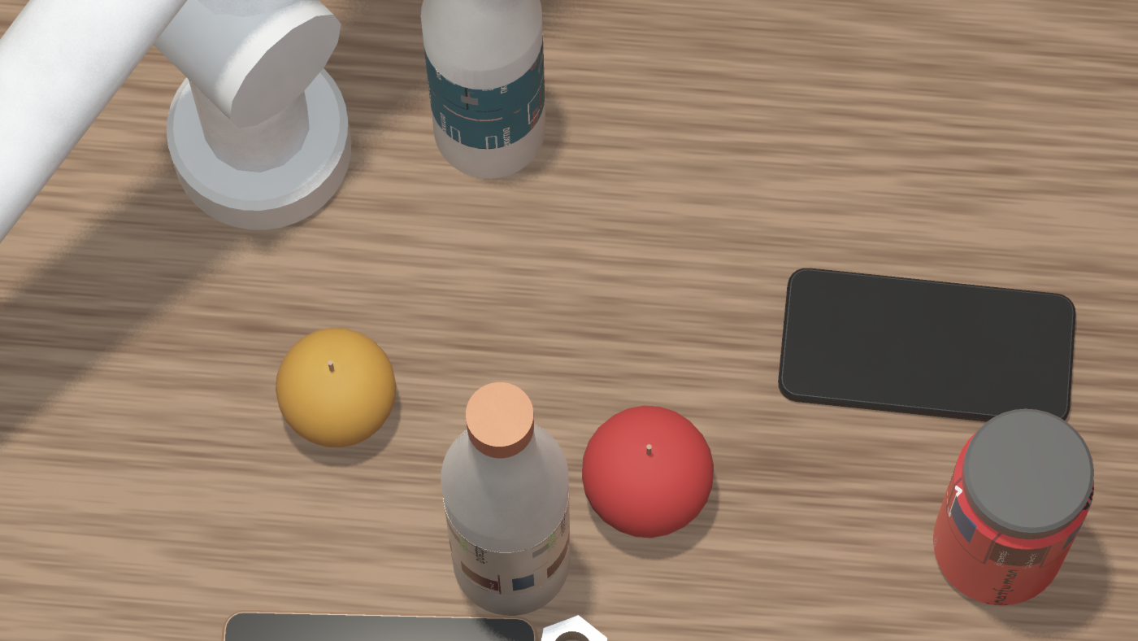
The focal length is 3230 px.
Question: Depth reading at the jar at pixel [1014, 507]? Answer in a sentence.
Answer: Relative to the camera, the jar at pixel [1014, 507] sits at a depth of 1.52 m.

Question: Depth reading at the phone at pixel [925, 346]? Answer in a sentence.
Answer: Relative to the camera, the phone at pixel [925, 346] sits at a depth of 1.67 m.

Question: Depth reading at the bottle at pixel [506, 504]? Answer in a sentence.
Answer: Relative to the camera, the bottle at pixel [506, 504] sits at a depth of 1.48 m.

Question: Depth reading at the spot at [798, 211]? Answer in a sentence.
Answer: Relative to the camera, the spot at [798, 211] sits at a depth of 1.71 m.

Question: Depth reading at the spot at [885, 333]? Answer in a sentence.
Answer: Relative to the camera, the spot at [885, 333] sits at a depth of 1.68 m.

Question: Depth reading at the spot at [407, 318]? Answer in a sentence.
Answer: Relative to the camera, the spot at [407, 318] sits at a depth of 1.69 m.

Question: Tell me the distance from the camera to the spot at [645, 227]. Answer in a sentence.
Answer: The image puts the spot at [645, 227] at a depth of 1.71 m.

